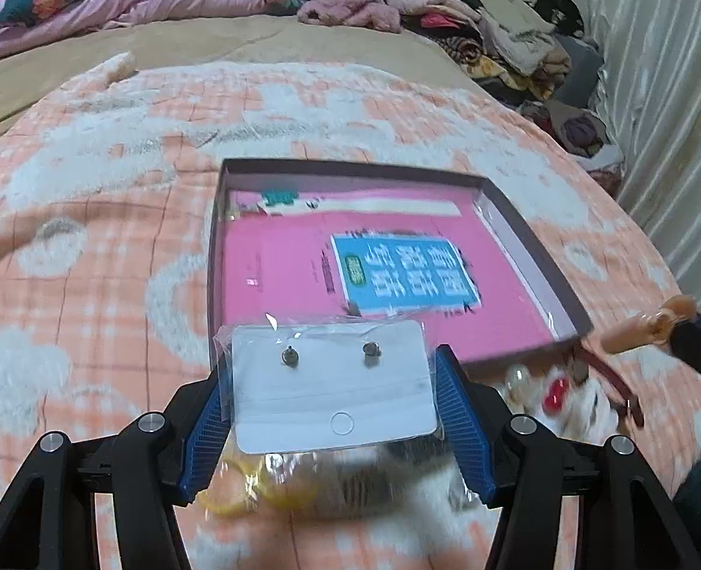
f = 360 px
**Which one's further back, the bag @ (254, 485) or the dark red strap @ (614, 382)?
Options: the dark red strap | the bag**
the dark red strap

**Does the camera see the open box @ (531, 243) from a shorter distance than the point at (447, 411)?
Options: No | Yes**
No

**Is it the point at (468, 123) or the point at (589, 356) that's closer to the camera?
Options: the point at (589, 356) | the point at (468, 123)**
the point at (589, 356)

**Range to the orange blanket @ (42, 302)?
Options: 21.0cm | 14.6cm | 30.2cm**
21.0cm

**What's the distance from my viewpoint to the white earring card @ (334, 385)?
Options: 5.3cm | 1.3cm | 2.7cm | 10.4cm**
10.4cm

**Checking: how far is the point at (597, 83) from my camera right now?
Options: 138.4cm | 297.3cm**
138.4cm

